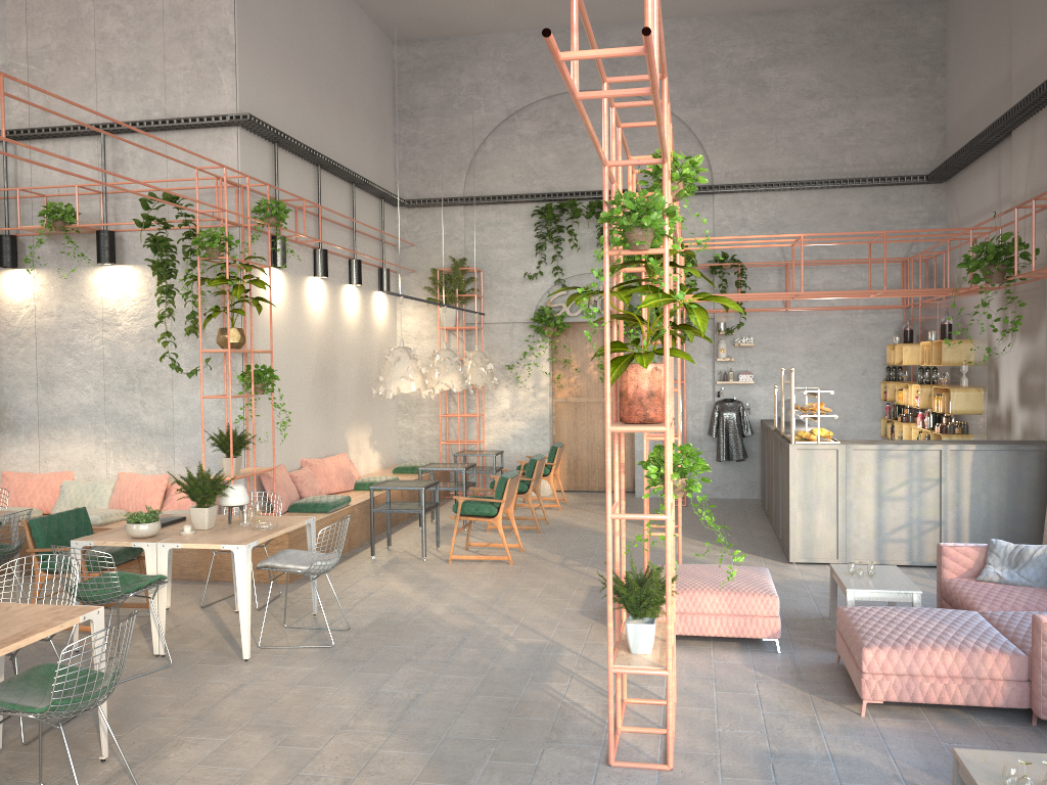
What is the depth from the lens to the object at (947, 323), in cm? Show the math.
Edge pixels: (946, 310), (946, 339)
Real span across the line of sight: about 33.3 cm
Span in the image = 339 - 310 = 29 px
Focal length: about 910 px
Distance = focal length * real span / span in the image = 910 * 33.3 / 29 = 1044.9 cm
